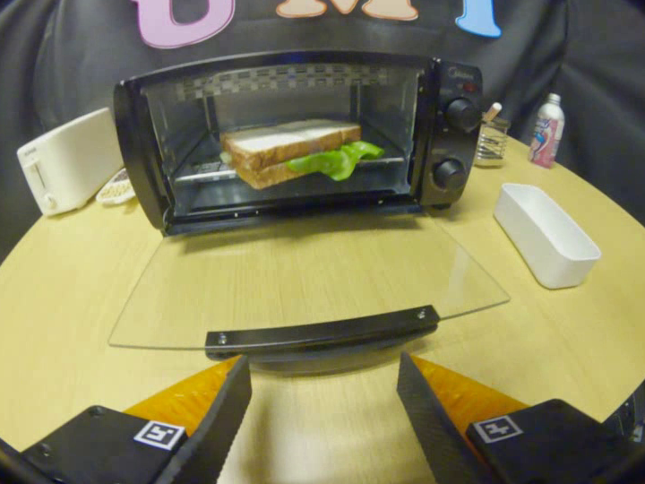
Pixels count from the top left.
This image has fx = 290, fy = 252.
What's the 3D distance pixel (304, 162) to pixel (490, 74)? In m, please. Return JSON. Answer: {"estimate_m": 0.81}
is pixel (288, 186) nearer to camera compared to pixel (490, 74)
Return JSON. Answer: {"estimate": true}
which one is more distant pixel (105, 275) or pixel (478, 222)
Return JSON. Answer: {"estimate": "pixel (478, 222)"}
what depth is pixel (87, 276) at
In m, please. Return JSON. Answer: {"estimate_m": 0.25}
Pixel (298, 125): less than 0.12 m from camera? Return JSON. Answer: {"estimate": false}
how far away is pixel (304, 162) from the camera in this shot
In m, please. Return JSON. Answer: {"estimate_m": 0.24}
